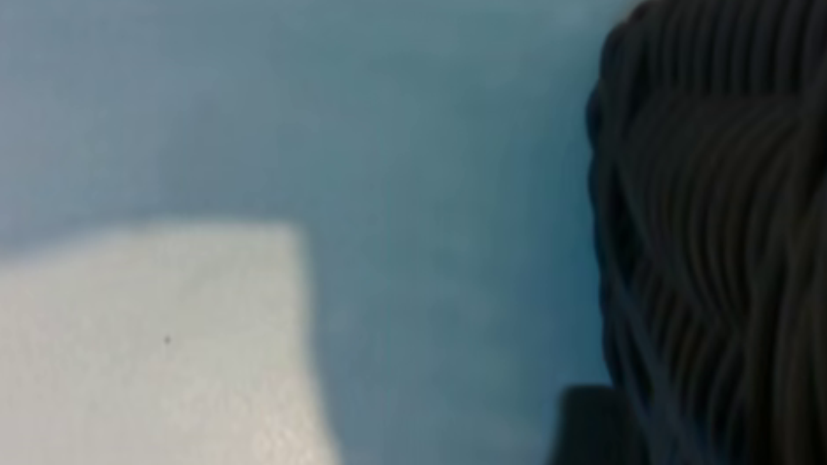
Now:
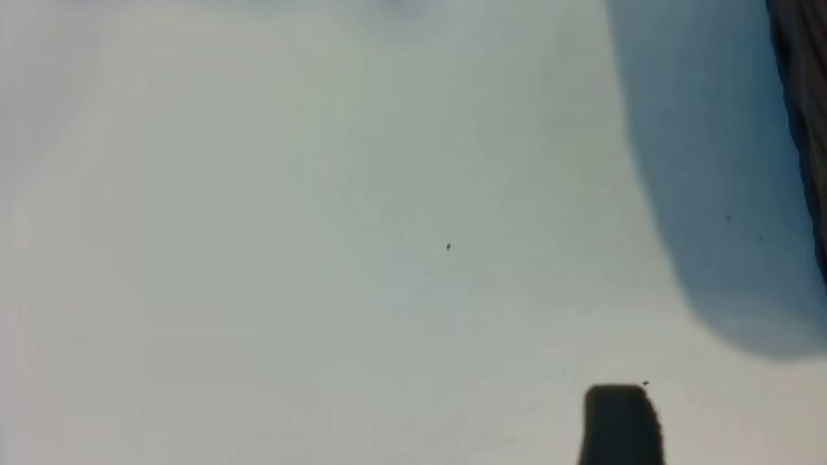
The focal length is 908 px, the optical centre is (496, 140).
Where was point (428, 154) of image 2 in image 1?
out of view
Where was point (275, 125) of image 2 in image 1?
out of view
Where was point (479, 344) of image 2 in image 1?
out of view
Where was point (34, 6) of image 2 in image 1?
out of view
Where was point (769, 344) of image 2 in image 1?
out of view
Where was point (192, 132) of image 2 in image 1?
out of view
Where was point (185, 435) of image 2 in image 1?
out of view
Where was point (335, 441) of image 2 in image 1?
out of view
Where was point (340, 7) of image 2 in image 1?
out of view
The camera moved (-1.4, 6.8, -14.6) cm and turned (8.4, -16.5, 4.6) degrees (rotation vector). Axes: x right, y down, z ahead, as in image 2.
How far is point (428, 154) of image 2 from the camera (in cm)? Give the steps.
Same point in image 1: out of view, so can't triangulate
Estimated depth ≈ 30.0 cm
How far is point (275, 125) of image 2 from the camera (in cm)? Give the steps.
Same point in image 1: out of view, so can't triangulate
Estimated depth ≈ 29.4 cm
